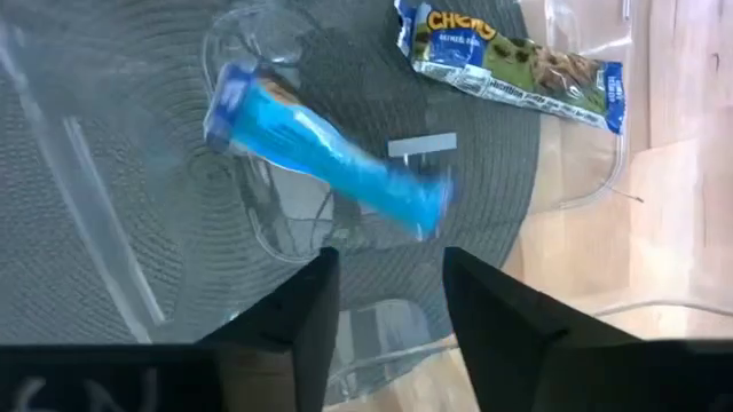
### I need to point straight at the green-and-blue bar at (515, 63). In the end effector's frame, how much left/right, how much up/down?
The in-plane displacement from the gripper axis to the green-and-blue bar at (515, 63) amounts to 65mm to the right and 55mm up.

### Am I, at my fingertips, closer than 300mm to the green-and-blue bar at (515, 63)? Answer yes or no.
yes

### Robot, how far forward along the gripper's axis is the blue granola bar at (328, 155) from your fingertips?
I'd say 92mm.

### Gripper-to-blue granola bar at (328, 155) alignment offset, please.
Move 29mm to the left and 11mm up to align with the blue granola bar at (328, 155).

